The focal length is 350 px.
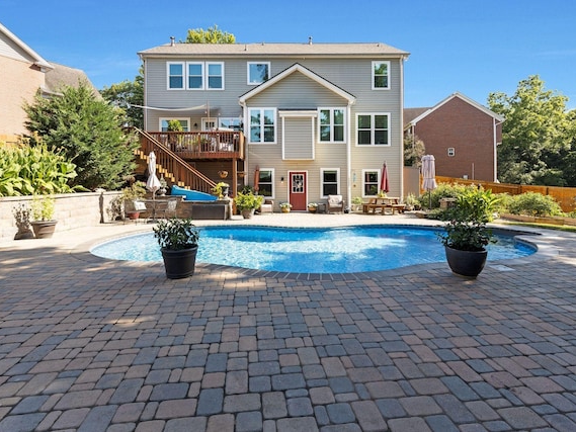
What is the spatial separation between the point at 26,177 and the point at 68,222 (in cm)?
176

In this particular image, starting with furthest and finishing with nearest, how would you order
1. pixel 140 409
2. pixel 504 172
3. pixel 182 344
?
pixel 504 172 > pixel 182 344 > pixel 140 409

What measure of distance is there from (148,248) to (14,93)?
54.7 feet

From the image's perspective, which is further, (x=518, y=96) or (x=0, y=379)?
(x=518, y=96)

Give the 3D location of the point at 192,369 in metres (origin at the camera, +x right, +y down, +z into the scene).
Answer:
(-0.75, 1.21, 2.71)

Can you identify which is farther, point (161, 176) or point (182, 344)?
point (161, 176)

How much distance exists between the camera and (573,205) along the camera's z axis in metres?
18.2

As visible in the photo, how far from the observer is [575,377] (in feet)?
8.66

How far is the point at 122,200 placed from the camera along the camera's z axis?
13.9 metres

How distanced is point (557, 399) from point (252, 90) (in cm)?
1758

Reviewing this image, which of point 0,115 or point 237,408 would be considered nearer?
point 237,408

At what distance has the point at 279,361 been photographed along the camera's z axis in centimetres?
285

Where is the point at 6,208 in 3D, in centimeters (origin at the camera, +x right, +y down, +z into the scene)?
(-730, -19, 887)

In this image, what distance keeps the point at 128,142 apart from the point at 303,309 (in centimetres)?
1331

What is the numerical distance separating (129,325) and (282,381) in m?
1.92

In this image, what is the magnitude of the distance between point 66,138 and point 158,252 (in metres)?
6.69

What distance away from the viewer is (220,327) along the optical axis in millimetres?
3542

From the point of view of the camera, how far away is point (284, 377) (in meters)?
2.61

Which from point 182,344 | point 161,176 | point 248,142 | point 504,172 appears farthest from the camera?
point 504,172

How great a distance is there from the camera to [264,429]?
6.68 feet

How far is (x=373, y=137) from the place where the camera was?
62.6 feet

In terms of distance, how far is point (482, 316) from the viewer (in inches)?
153

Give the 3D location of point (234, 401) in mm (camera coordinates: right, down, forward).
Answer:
(-360, 1238, 2316)
